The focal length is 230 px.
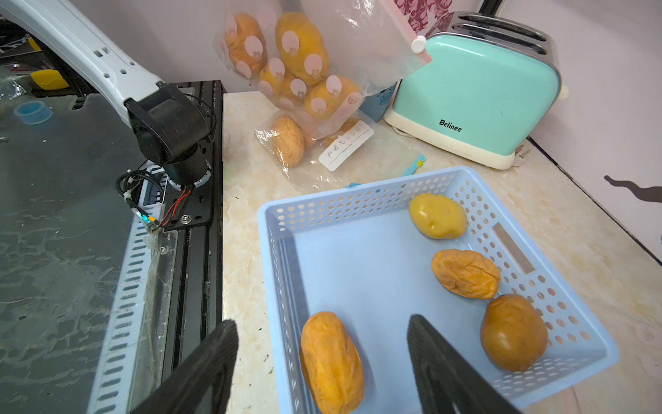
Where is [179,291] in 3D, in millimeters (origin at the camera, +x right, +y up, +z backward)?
(-195, -117, -316)

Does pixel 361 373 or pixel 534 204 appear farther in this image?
pixel 534 204

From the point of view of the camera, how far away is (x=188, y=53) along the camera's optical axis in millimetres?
562

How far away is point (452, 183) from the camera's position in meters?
0.386

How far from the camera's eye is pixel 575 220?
42.6 centimetres

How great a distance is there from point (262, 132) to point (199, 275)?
269mm

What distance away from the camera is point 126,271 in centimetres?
32.4

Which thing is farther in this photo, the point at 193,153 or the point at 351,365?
the point at 193,153

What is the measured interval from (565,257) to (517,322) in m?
0.215

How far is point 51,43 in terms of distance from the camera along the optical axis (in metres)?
0.295

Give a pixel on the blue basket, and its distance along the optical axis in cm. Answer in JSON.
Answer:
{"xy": [344, 258], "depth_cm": 35.5}

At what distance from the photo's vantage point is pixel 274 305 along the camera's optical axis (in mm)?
236

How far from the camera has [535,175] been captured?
1.588ft

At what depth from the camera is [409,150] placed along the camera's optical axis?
1.639ft

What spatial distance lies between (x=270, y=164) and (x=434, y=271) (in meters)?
0.333

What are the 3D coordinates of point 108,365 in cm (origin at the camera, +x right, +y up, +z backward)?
(-24.4, -17.7, -26.4)

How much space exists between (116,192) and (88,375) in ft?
0.828

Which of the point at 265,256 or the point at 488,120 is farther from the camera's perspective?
the point at 488,120
